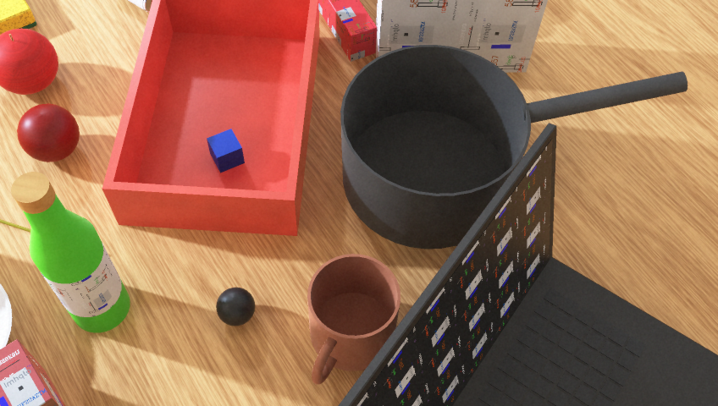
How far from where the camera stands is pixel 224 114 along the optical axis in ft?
3.21

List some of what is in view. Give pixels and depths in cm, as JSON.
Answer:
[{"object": "ball", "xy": [235, 306], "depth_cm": 80.9}, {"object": "bottle", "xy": [71, 257], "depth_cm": 70.8}]

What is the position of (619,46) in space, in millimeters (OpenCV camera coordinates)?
(342, -205, 1058)

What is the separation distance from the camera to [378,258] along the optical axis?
884 mm

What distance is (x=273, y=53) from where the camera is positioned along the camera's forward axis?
1.03m

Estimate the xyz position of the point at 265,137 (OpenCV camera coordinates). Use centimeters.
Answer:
(-11.2, -7.8, 96.3)

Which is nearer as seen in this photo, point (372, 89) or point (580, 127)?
point (372, 89)

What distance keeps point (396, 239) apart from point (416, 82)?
19.2 centimetres

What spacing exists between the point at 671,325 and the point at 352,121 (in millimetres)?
410

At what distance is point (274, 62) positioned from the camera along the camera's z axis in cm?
102.6

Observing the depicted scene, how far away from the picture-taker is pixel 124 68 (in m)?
1.02

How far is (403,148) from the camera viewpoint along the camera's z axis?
95.8 centimetres

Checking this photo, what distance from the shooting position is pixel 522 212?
737 mm

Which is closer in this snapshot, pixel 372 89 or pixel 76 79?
pixel 372 89

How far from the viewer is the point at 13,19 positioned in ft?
3.36

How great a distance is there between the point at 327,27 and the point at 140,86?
0.890 feet

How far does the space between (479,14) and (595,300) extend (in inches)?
13.88
